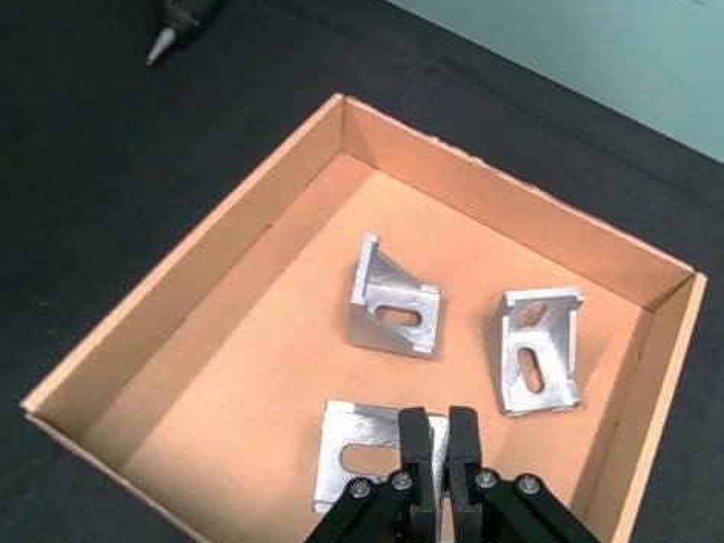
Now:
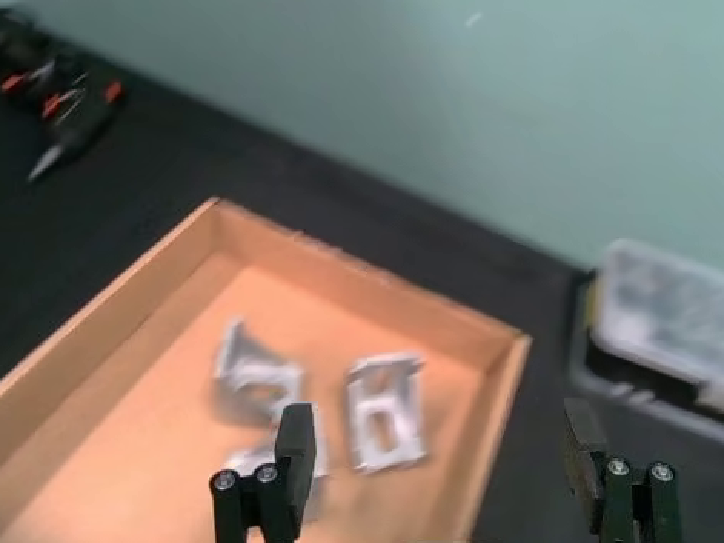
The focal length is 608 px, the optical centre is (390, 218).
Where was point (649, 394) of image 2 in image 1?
out of view
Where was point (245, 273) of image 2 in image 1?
[375, 176]
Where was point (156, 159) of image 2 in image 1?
[275, 41]
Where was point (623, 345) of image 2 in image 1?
out of view
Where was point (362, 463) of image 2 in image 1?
[510, 404]
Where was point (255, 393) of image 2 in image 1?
[389, 316]
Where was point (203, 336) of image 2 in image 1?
[332, 247]
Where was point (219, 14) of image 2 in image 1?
out of view
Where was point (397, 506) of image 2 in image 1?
[545, 455]
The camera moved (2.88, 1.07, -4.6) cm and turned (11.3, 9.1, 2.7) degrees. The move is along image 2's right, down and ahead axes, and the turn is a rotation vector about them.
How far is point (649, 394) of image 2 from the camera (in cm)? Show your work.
Same point in image 1: out of view, so can't triangulate
Depth ~ 34.5 cm
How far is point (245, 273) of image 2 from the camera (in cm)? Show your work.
Same point in image 1: (375, 176)
Lens distortion: small
Corrected for the turn = (375, 176) rotated by (-11.3, -9.1, -2.7) degrees = (277, 300)
Parallax in x = 277 - 245 = 32 px
Pixels from centre = 277 - 390 = -113 px
Depth = (focal length * move right - pixels from centre * move ahead) / parallax = (608 * 2.88 - (-113) * (-4.6)) / 32 = (1751.04 - 519.8) / 32 = 1231.24 / 32 = 38.5 cm
